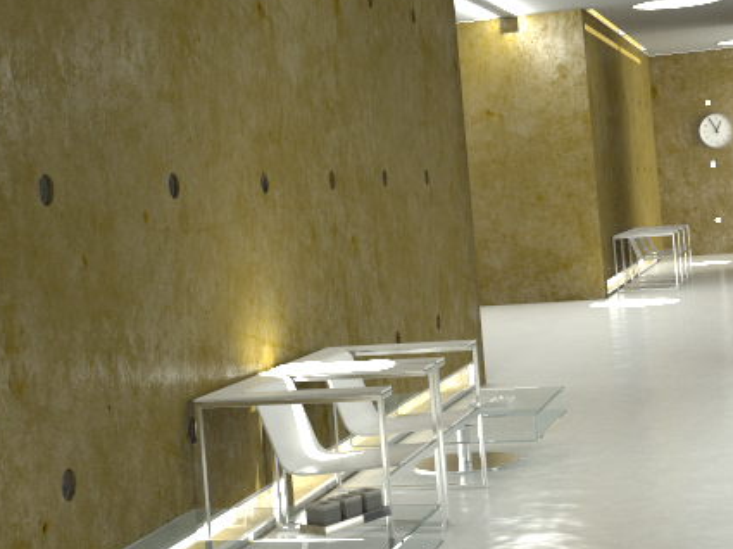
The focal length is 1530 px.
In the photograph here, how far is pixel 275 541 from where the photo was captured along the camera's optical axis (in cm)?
486

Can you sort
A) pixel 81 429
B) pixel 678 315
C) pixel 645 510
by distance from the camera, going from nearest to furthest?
pixel 81 429, pixel 645 510, pixel 678 315

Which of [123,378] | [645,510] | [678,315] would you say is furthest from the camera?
[678,315]

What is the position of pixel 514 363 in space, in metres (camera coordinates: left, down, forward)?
(-1.13, 0.67, 11.80)

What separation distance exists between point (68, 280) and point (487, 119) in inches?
518

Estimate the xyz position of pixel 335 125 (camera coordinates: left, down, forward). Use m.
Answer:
(0.16, -0.75, 7.65)

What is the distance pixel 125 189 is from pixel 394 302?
3476mm

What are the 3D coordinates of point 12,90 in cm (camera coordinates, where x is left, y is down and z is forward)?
(105, -54, 449)

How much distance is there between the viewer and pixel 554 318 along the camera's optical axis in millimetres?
15427

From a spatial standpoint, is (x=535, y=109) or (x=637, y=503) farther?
(x=535, y=109)

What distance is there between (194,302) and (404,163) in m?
3.41

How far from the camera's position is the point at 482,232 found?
58.1 ft

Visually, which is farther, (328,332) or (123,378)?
(328,332)

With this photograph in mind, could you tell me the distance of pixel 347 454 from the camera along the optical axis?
19.7 feet

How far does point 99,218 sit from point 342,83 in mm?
3020

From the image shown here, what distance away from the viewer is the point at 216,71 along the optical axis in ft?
20.0

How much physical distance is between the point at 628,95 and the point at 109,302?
17.3 m

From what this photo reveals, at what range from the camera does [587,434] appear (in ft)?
27.1

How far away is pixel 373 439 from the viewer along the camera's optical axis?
750cm

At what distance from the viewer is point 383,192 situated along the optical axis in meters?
8.46

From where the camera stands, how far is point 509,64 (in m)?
17.5

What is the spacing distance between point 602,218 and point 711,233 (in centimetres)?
766
